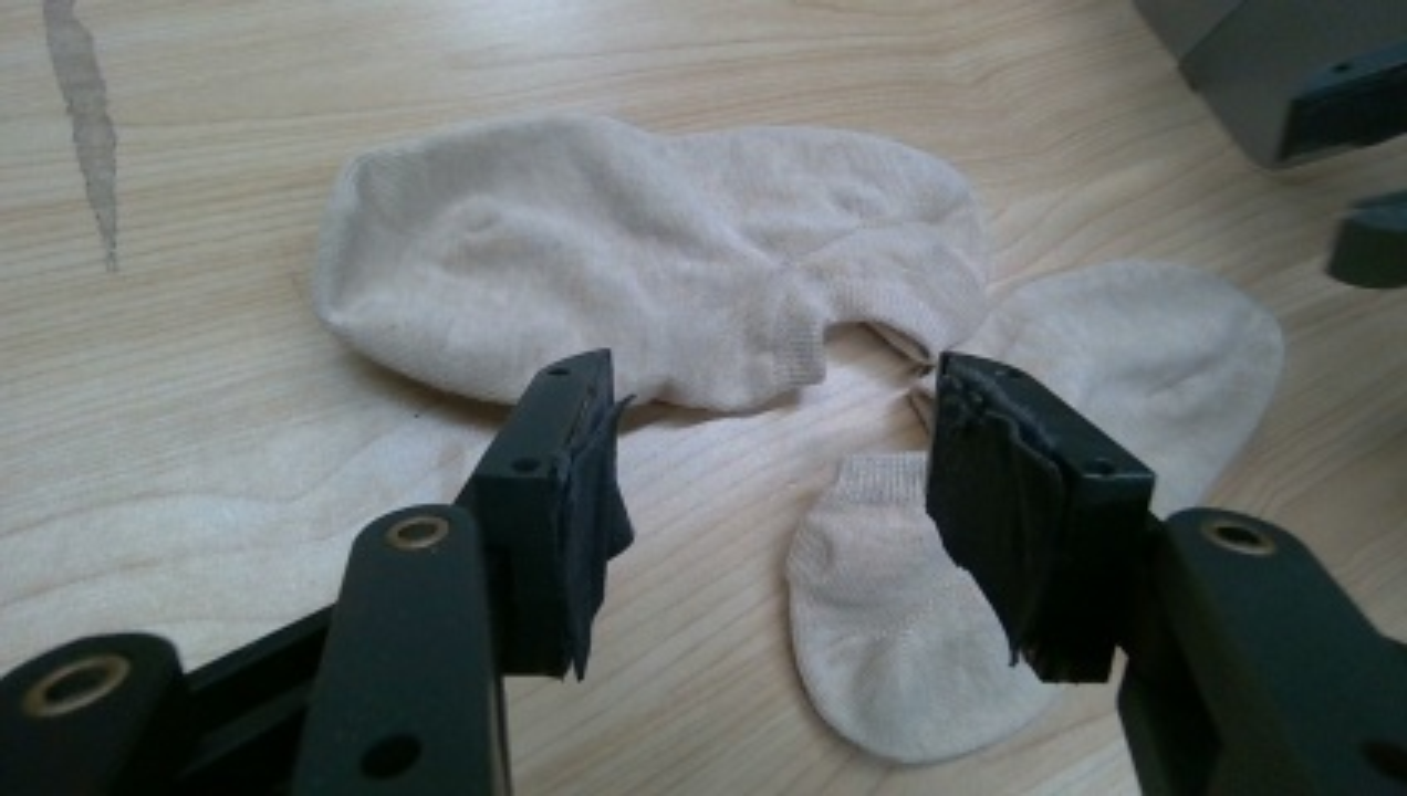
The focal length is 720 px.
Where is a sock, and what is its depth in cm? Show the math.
Position in the image: (535, 240)
Endpoints: (321, 249), (984, 277)
Size in the image = sqrt((984 - 321)^2 + (277 - 249)^2) = 664 px
Physical size ≈ 18.1 cm
Depth = focal length * physical size / size in the image = 720 * 18.1 / 664 = 19.6 cm
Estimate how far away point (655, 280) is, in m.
0.19
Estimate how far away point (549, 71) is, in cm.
21.0
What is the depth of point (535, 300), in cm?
18.2
